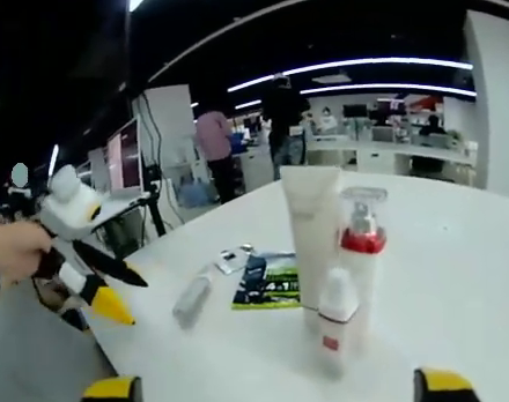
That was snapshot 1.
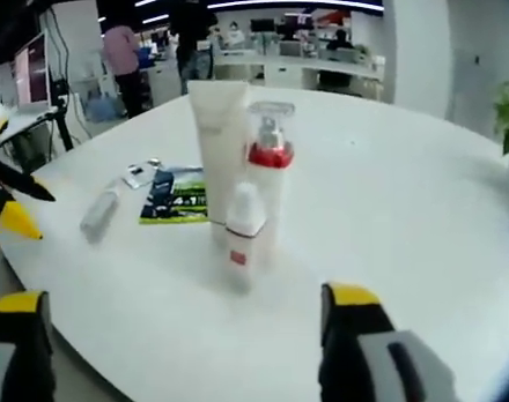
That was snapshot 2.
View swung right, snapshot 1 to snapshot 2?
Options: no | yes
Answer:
yes
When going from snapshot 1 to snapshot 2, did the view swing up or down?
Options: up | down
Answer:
down
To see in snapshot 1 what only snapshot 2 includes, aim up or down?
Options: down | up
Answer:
down
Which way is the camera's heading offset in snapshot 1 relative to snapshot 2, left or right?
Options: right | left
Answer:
left
